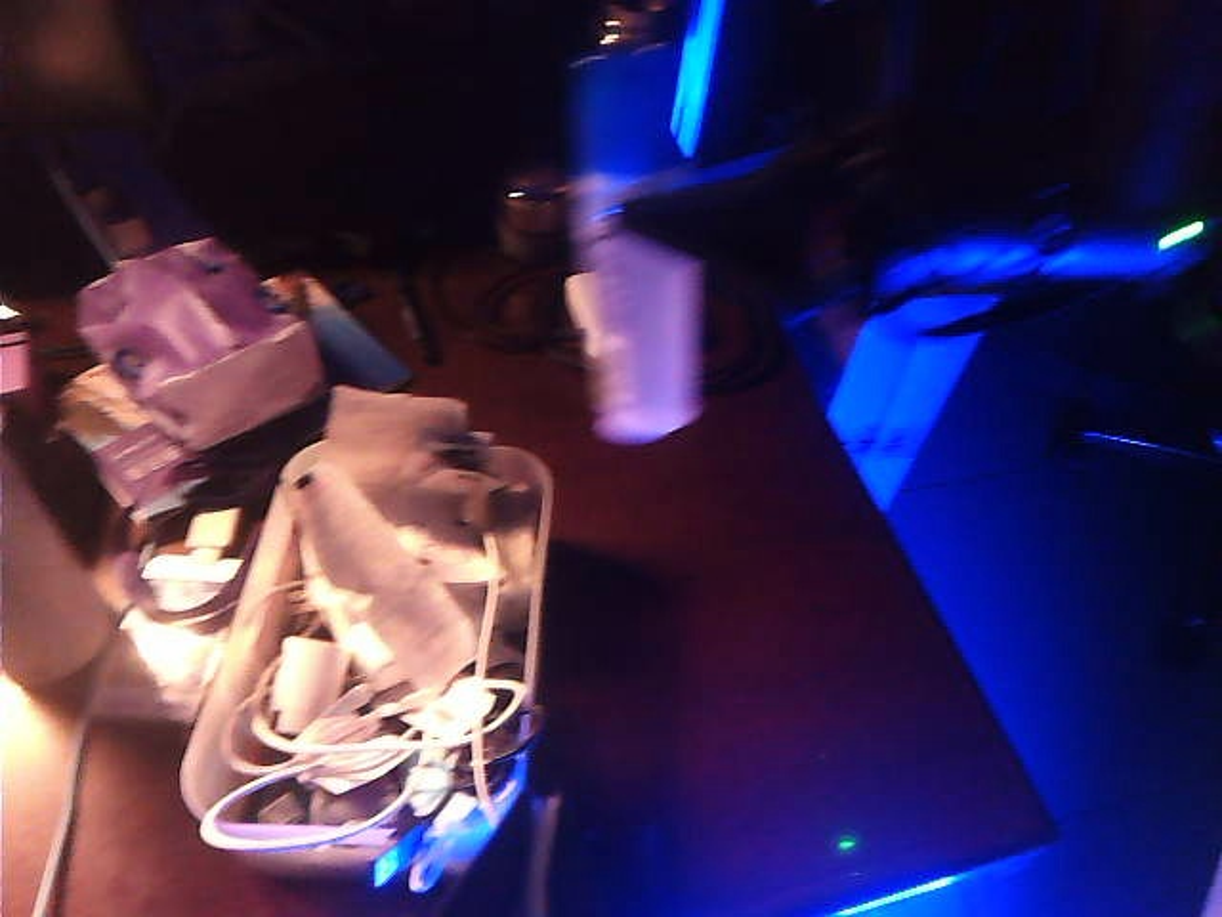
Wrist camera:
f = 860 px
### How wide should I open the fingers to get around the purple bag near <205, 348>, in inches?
The breadth of the purple bag near <205, 348> is about 5 in.

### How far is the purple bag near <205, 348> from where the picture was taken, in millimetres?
The purple bag near <205, 348> is at a depth of 542 mm.

